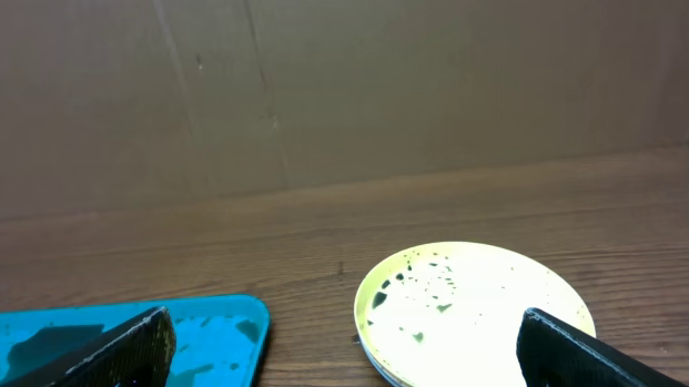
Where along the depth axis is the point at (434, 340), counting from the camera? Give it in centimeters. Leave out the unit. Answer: 29
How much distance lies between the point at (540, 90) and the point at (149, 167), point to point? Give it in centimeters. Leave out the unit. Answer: 68
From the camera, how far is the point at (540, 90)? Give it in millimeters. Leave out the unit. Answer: 551
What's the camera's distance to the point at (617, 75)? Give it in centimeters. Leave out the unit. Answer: 53
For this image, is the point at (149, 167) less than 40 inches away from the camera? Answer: Yes.
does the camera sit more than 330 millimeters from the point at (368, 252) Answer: Yes.
